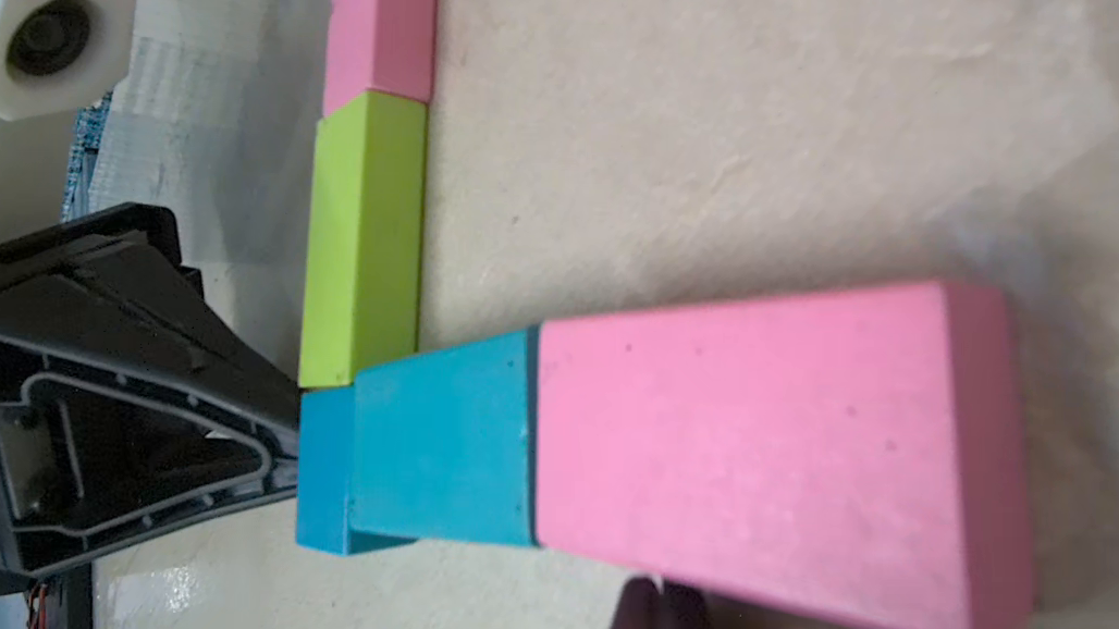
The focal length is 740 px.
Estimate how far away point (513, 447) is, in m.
0.107
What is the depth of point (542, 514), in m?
0.100
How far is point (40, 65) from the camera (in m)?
0.159
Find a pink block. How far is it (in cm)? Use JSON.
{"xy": [783, 453], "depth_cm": 7.4}
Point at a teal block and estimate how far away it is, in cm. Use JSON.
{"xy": [442, 471], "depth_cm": 12.0}
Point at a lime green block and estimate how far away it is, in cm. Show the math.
Location: (369, 140)
Opposite edges: (356, 373), (375, 92)
Span in the image = sqrt((375 - 356)^2 + (373 - 92)^2) = 282 px
Physical span: about 5.7 cm
Distance from the camera = focal length * physical span / span in the image = 740 * 5.7 / 282 = 15.0 cm
